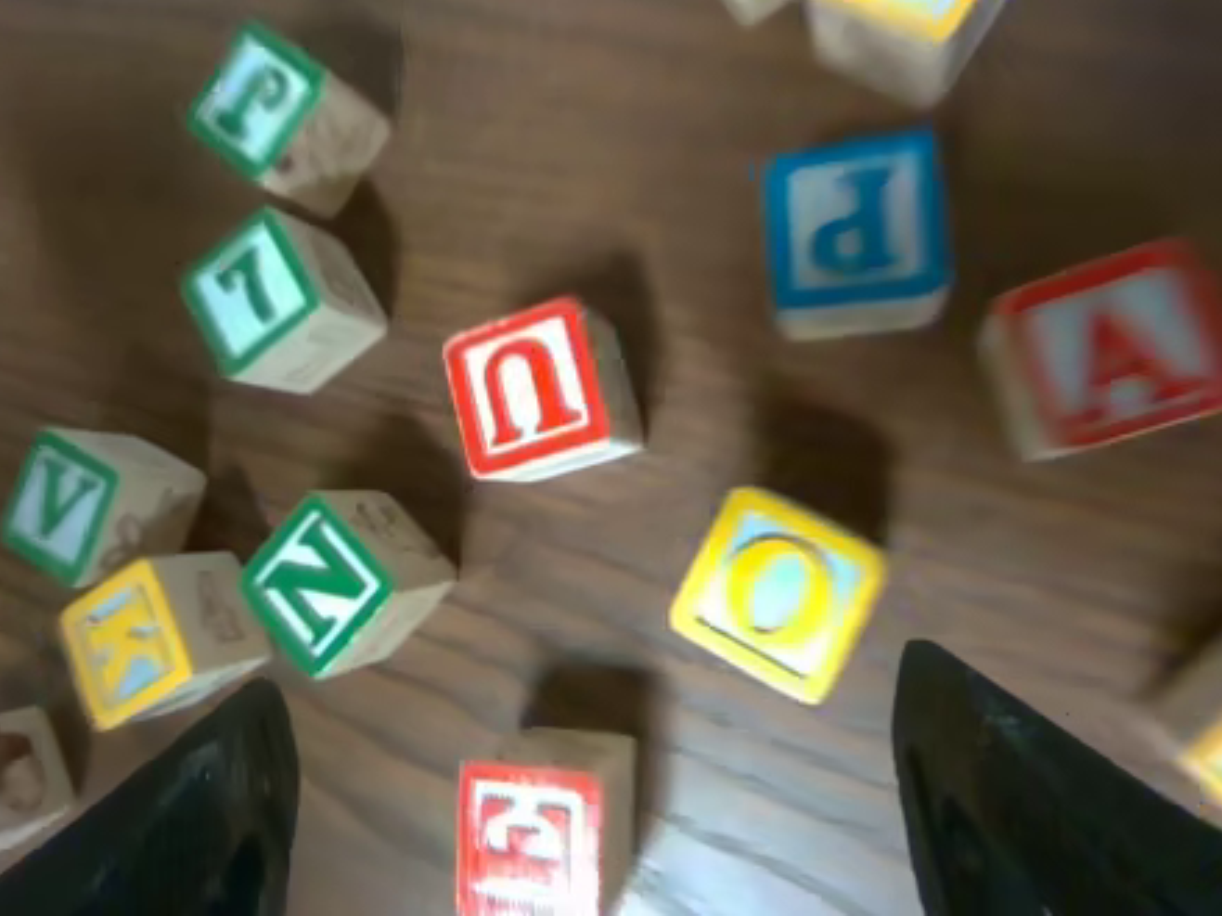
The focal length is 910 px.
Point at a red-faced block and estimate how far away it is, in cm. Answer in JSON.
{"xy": [1112, 346], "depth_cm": 14.8}
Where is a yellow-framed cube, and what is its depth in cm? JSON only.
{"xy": [783, 586], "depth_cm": 16.0}
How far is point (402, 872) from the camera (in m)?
0.211
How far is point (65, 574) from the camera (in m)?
0.213
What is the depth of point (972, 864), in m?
0.081
